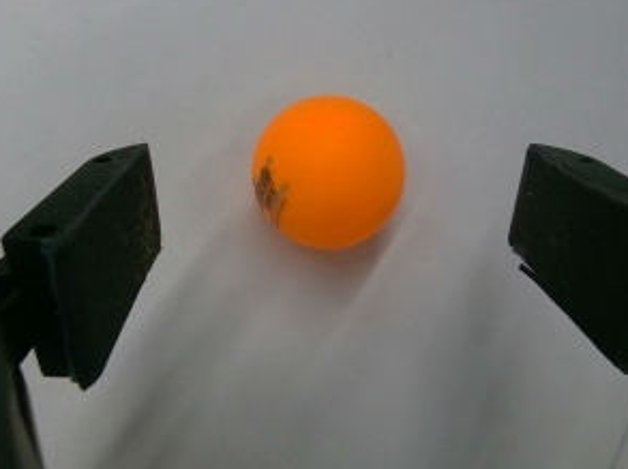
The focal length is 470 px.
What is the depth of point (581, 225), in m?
0.09
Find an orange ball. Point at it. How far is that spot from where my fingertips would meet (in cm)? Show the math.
Where the fingertips would meet: pixel (326, 192), depth: about 10.8 cm
Orange ball: pixel (329, 172), depth: about 10.5 cm
Forward = object depth - fingertip depth = 10.5 - 10.8 = -0.3 cm
Right of the fingertips: about 0.0 cm
Down from the fingertips: about -0.4 cm
Total distance = sqrt(forward^2 + right^2 + down^2) = sqrt((-0.3)^2 + 0.0^2 + (-0.4)^2) = 0.5 cm
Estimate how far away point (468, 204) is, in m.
0.15
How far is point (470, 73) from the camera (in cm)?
16.6
